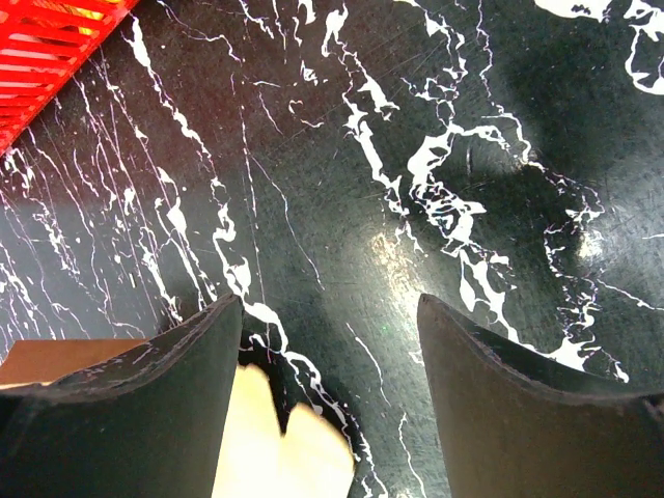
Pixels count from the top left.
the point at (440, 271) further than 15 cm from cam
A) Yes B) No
A)

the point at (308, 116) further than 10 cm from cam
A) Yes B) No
A)

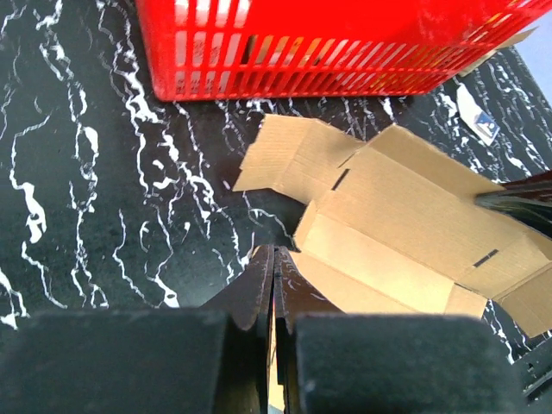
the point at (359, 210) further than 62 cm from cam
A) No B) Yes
A)

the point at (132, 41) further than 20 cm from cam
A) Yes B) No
A)

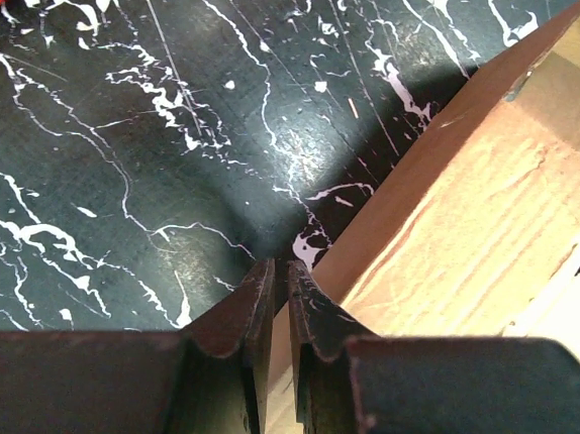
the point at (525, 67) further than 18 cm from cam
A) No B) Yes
A)

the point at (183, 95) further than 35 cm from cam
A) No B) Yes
A)

